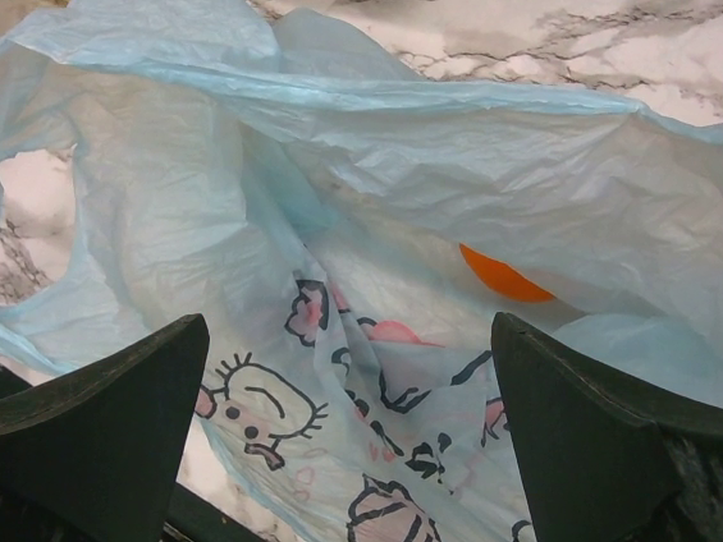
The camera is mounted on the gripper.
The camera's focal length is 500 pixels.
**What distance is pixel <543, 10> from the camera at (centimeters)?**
32.2 cm

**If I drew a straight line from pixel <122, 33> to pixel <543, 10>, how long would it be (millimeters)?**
265 mm

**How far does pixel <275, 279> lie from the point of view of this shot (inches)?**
11.7 in

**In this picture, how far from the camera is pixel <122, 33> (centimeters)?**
17.8 cm

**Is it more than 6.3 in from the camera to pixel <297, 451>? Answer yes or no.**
Yes

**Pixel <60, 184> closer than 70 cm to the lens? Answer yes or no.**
Yes

